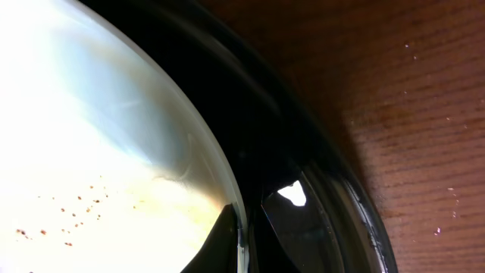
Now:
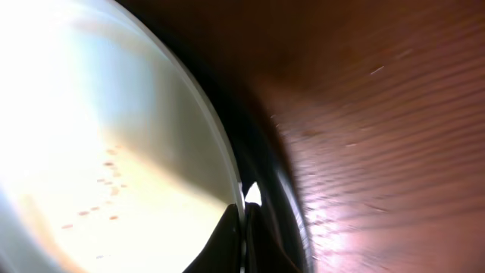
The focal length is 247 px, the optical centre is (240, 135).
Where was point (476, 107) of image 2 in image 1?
out of view
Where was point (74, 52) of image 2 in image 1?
[61, 74]
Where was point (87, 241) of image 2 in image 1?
out of view
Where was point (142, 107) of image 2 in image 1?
[163, 161]
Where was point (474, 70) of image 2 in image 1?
out of view
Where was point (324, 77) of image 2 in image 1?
[429, 152]
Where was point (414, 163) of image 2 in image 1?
out of view
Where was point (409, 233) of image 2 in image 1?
out of view
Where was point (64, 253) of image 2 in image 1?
out of view
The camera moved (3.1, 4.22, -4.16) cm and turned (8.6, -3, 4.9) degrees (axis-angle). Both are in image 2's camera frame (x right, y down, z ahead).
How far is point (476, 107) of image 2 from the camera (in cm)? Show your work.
In image 1: out of view, so can't triangulate
Depth by eye ≈ 11.9 cm
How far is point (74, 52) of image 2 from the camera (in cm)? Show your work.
In image 1: (61, 74)
Lens distortion: small
With the camera's turn undone = (61, 74) rotated by (-8.6, 3, -4.9) degrees = (81, 128)
Parallax in y = 128 - 52 = 76 px
Pixels from centre = 128 - 135 = -7 px
Depth = (focal length × move down - pixels from centre × move ahead) / parallax = (247 × 4.22 - (-7) × (-4.16)) / 76 = (1042.34 - 29.12) / 76 = 1013.22 / 76 = 13.3 cm
